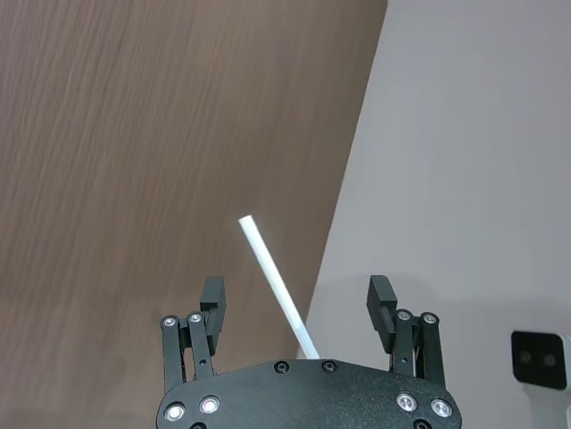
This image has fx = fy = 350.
Compute the depth of the surface at (x=346, y=331) in camera coordinates.
63.7 cm from the camera.
how much further back is the surface at (x=538, y=60) compared to the surface at (x=50, y=275)
About 25.4 cm further away.
between the surface at (x=58, y=281) and the surface at (x=546, y=28) which is further from camera
My answer is the surface at (x=546, y=28).
How far does the camera sit from the surface at (x=132, y=347)?
31.6 cm from the camera.
distance from the surface at (x=132, y=347) to the surface at (x=546, y=28)?
Roughly 64.7 cm in a straight line.
Tell me how far into the scene the surface at (x=495, y=399) sits, measured from the camera.
It's roughly 51.5 cm from the lens.
